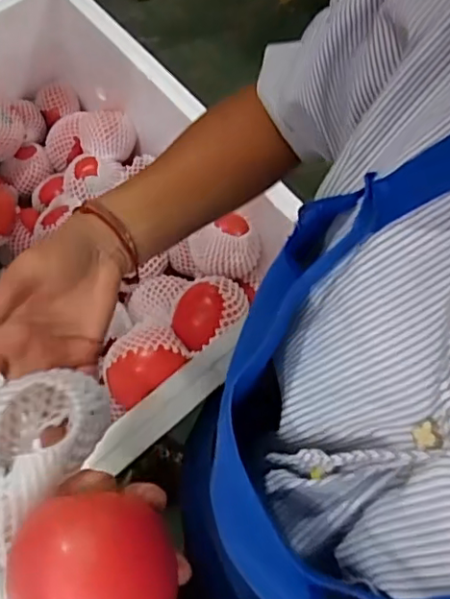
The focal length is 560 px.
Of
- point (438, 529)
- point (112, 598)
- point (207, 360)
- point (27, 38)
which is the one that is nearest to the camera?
point (438, 529)

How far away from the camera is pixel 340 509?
25.7 centimetres

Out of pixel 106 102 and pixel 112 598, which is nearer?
pixel 112 598

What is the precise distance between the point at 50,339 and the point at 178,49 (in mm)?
1534

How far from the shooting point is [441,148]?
0.736 ft

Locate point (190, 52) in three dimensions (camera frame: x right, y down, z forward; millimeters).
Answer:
(-102, -771, 1643)

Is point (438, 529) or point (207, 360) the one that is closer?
point (438, 529)

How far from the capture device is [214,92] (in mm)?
1573

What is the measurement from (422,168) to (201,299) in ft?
1.302

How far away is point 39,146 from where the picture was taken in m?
0.735

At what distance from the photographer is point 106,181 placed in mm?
659

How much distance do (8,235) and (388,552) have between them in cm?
54.3

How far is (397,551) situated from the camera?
235 millimetres

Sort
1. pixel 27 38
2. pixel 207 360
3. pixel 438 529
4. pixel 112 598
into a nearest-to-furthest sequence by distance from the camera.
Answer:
pixel 438 529 < pixel 112 598 < pixel 207 360 < pixel 27 38

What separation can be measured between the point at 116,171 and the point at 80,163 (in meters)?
0.056

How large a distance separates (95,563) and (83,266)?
153mm

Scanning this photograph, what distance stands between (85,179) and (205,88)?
1.040 m

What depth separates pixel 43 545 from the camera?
26.9 cm

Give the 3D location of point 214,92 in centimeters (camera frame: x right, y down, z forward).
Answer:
(-2.9, -60.5, 157.3)

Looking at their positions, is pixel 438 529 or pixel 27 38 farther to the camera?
pixel 27 38

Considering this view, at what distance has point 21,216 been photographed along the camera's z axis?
0.691 m

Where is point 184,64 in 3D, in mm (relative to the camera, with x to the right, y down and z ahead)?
(-121, -715, 1611)

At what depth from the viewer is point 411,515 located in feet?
0.753
